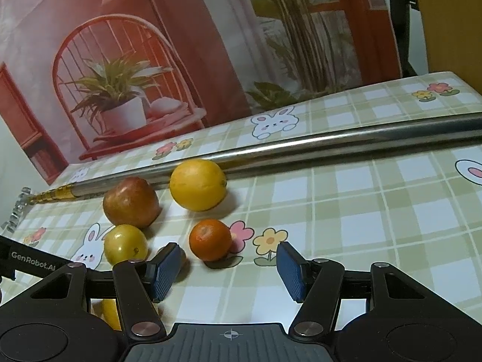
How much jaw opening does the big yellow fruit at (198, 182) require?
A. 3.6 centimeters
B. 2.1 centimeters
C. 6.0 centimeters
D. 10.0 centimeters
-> C. 6.0 centimeters
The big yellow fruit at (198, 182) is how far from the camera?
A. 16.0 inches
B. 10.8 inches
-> B. 10.8 inches
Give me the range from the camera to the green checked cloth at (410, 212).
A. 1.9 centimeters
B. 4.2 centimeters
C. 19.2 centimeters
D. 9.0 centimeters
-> C. 19.2 centimeters
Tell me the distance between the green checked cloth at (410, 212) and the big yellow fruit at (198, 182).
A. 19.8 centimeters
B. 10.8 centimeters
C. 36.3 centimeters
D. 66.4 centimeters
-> A. 19.8 centimeters
